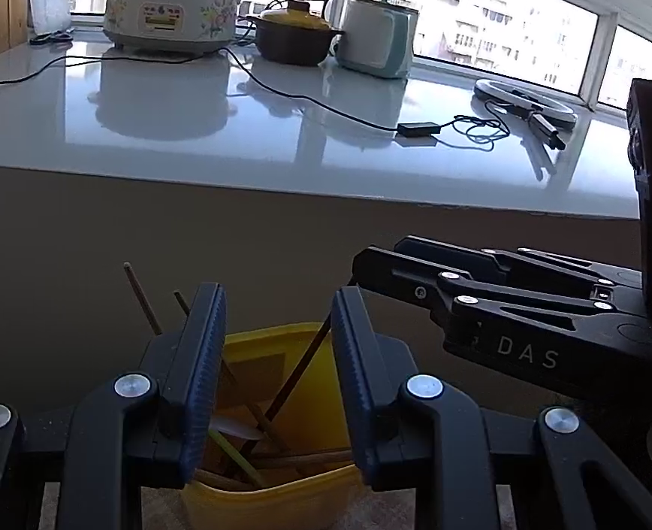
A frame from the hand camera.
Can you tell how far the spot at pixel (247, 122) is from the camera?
I'd say 19.7 inches.
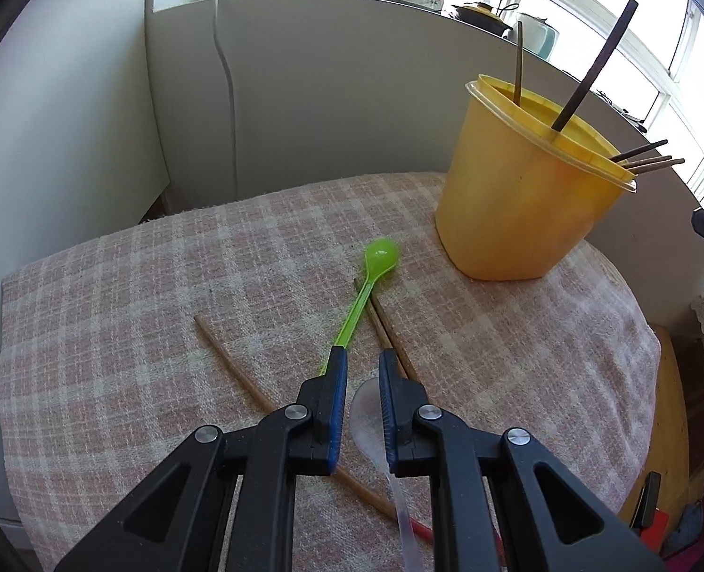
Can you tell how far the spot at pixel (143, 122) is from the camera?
I'd say 11.9 inches.
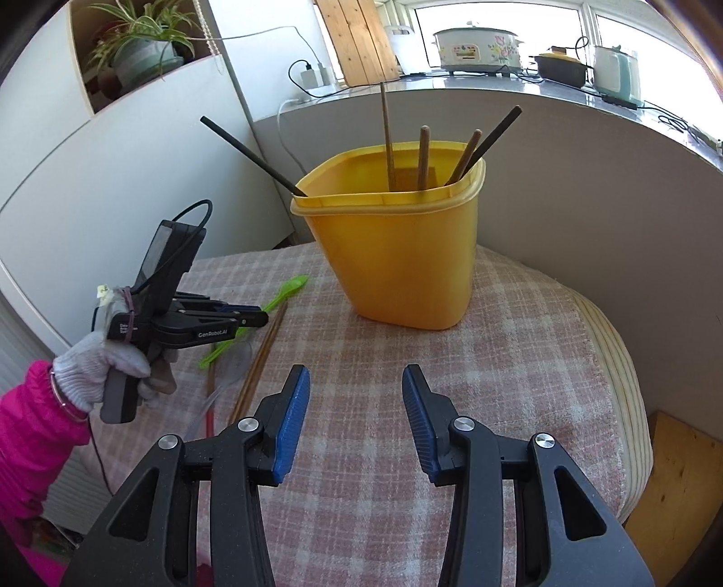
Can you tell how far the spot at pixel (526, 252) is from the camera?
I'd say 12.8 inches.
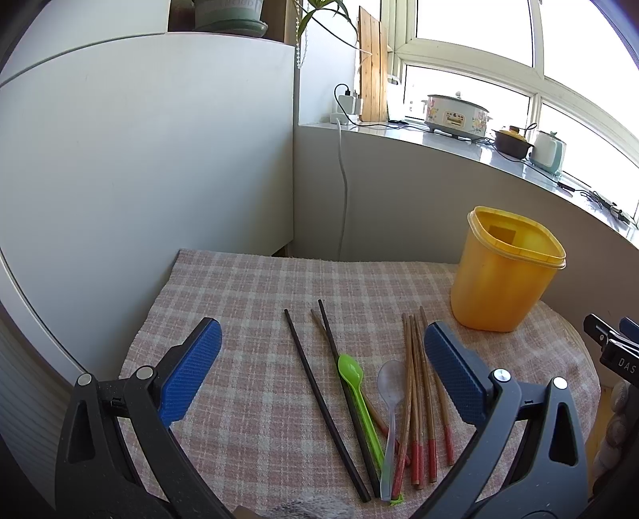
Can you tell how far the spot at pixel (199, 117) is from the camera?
I'd say 12.6 inches.
